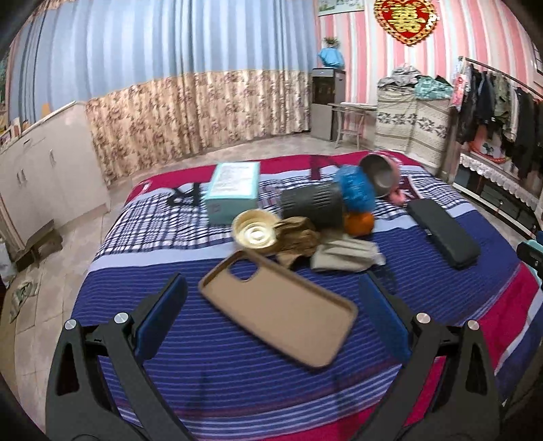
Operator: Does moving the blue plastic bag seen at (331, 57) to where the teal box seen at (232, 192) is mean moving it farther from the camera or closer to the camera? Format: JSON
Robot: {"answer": "closer"}
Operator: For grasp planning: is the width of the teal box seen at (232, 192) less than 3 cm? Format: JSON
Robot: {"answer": false}
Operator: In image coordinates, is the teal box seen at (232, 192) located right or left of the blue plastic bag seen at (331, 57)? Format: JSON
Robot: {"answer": "left"}
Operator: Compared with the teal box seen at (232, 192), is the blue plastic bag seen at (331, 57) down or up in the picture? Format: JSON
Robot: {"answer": "up"}
